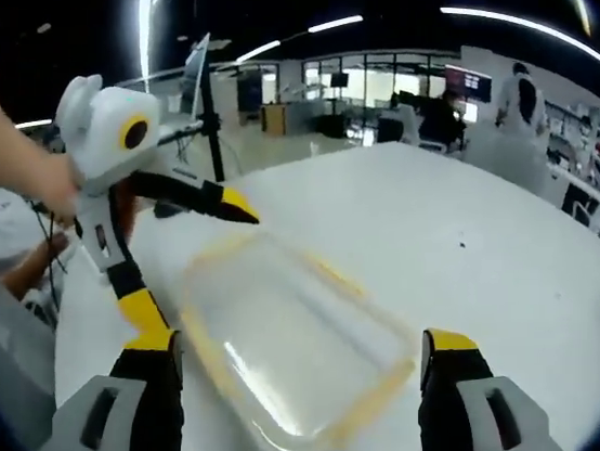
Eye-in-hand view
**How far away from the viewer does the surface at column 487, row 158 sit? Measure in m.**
0.819 metres

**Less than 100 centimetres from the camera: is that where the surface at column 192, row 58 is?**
yep

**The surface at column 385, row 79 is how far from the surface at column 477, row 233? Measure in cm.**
497.8 centimetres

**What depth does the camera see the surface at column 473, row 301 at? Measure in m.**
0.211 metres

